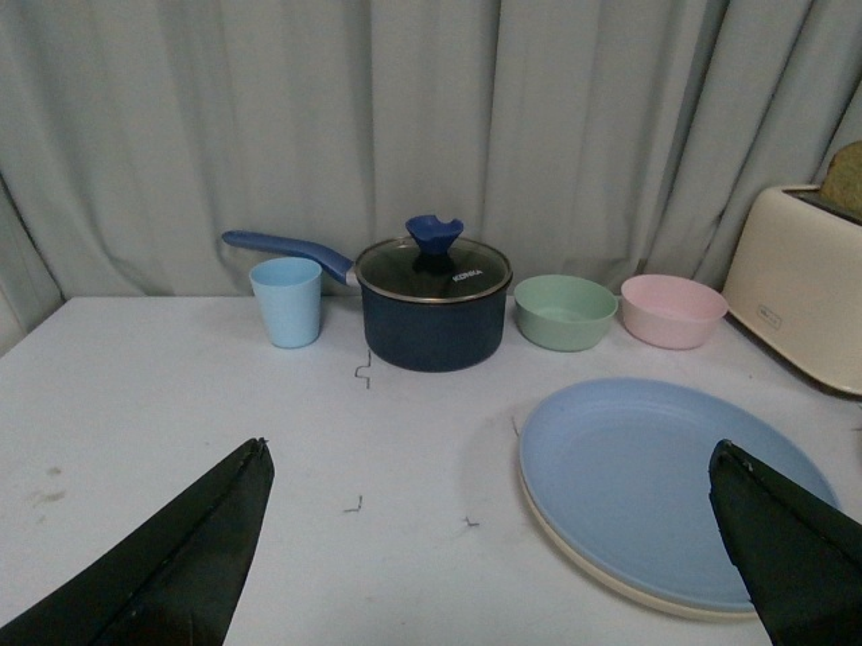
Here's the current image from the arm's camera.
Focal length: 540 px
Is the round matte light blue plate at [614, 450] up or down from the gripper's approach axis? down
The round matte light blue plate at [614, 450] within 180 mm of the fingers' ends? no
